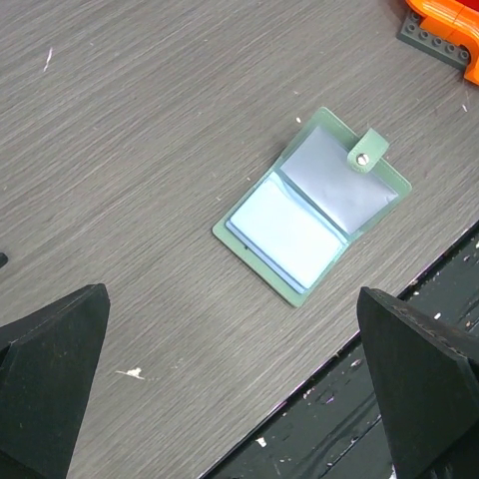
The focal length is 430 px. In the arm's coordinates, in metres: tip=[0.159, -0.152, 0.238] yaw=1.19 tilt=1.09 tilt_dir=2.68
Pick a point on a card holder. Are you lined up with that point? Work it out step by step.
Card holder: pixel (331, 189)
Going straight down, the gripper lands at: (194, 319)
Gap right in the image ≈ 0.118 m
Gap up in the image ≈ 0.113 m
Image right, in the arm's axes = (cos(yaw), sin(yaw)) = (cos(1.19), sin(1.19)) = (0.372, 0.928)
Image up, in the arm's axes = (-sin(yaw), cos(yaw)) = (-0.928, 0.372)
Move = gap right × image right + gap up × image up = 0.118 × (0.372, 0.928) + 0.113 × (-0.928, 0.372) = (-0.061, 0.152) m
Goal = tip + move = (0.159, -0.152) + (-0.061, 0.152) = (0.098, 0.000) m
Length of the move = √((-0.061)² + 0.152²) = 0.164 m
Lined up (within 0.02 m)? 0.164 ≥ 0.02, so no
